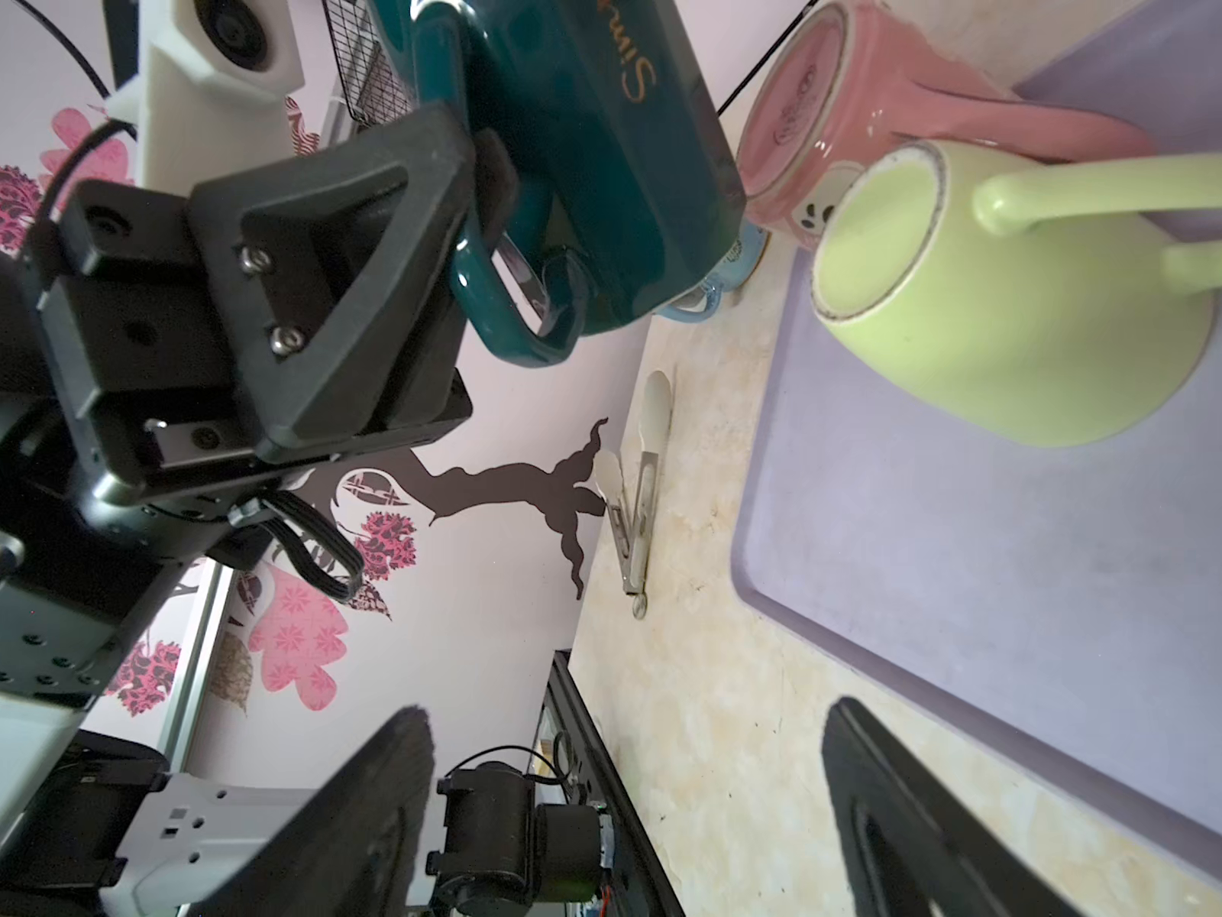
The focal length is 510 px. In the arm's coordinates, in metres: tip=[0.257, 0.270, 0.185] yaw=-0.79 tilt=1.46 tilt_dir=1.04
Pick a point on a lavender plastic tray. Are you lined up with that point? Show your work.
Lavender plastic tray: pixel (1116, 603)
Where the gripper would land if lowered straight down: (1188, 839)
Offset right in the picture ~ 0.020 m, after correcting for the viewing angle (in raw pixels, the point is left of the landing spot)
Offset up in the picture ~ 0.057 m
Picture right, in the arm's axes = (cos(yaw), sin(yaw)) = (cos(-0.79), sin(-0.79)) = (0.704, -0.710)
Picture up, in the arm's axes = (-sin(yaw), cos(yaw)) = (0.710, 0.704)
Move = offset right * picture right + offset up * picture up = 0.020 * (0.704, -0.710) + 0.057 * (0.710, 0.704) = (0.055, 0.026) m
New position = tip + move = (0.257, 0.270) + (0.055, 0.026) = (0.312, 0.296) m
Length of the move = sqrt(0.055**2 + 0.026**2) = 0.061 m
Lined up (within 0.02 m)? 0.061 >= 0.02, so no
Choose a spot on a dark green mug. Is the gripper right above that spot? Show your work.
Dark green mug: pixel (577, 74)
Where the gripper would land if lowered straight down: (1188, 839)
Offset right in the picture ~ 0.065 m, after correcting for the viewing angle (in raw pixels, the point is left of the landing spot)
Offset up in the picture ~ 0.117 m
Picture right, in the arm's axes = (cos(yaw), sin(yaw)) = (cos(-0.79), sin(-0.79)) = (0.704, -0.710)
Picture up, in the arm's axes = (-sin(yaw), cos(yaw)) = (0.710, 0.704)
Move = offset right * picture right + offset up * picture up = 0.065 * (0.704, -0.710) + 0.117 * (0.710, 0.704) = (0.129, 0.036) m
New position = tip + move = (0.257, 0.270) + (0.129, 0.036) = (0.386, 0.306) m
Length of the move = sqrt(0.129**2 + 0.036**2) = 0.134 m
Lined up (within 0.02 m)? 0.134 >= 0.02, so no
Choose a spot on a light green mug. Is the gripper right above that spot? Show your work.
Light green mug: pixel (1000, 281)
Where the gripper would land if lowered straight down: (1188, 839)
Offset right in the picture ~ 0.072 m, after correcting for the viewing angle (in raw pixels, the point is left of the landing spot)
Offset up in the picture ~ 0.107 m
Picture right, in the arm's axes = (cos(yaw), sin(yaw)) = (cos(-0.79), sin(-0.79)) = (0.704, -0.710)
Picture up, in the arm's axes = (-sin(yaw), cos(yaw)) = (0.710, 0.704)
Move = offset right * picture right + offset up * picture up = 0.072 * (0.704, -0.710) + 0.107 * (0.710, 0.704) = (0.127, 0.024) m
New position = tip + move = (0.257, 0.270) + (0.127, 0.024) = (0.384, 0.294) m
Length of the move = sqrt(0.127**2 + 0.024**2) = 0.129 m
Lined up (within 0.02 m)? 0.129 >= 0.02, so no
